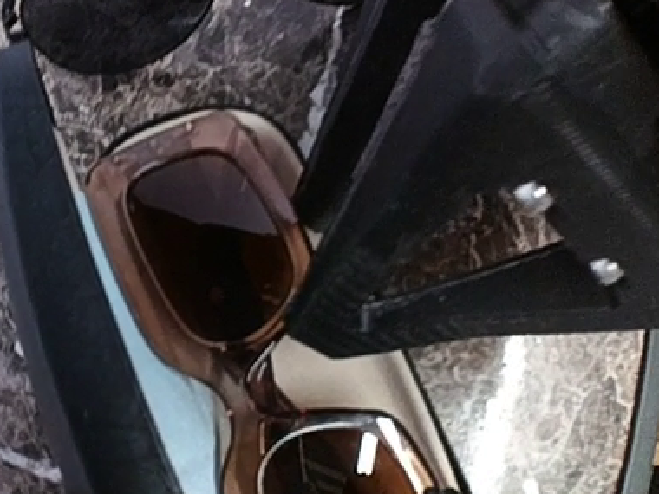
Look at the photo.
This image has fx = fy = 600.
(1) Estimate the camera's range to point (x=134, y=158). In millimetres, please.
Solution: about 146 mm
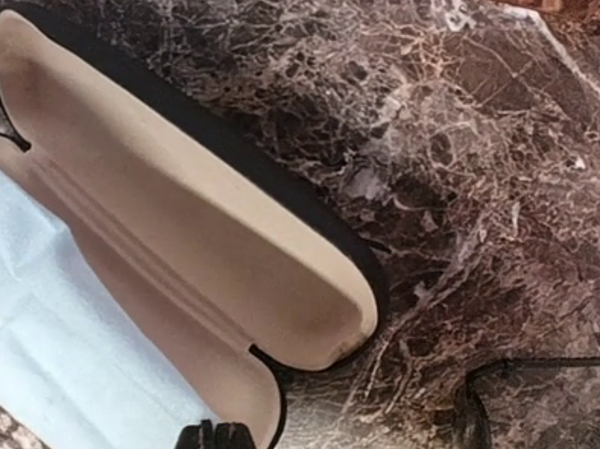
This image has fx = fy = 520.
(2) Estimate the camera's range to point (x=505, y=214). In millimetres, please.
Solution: about 168 mm
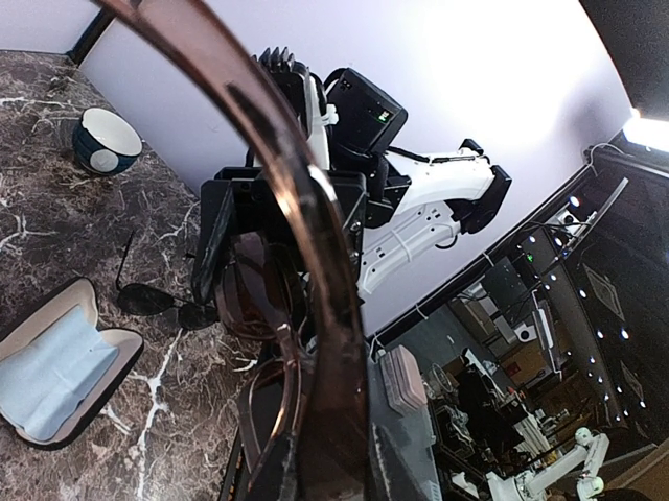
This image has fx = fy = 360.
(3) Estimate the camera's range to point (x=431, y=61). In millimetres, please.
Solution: about 628 mm
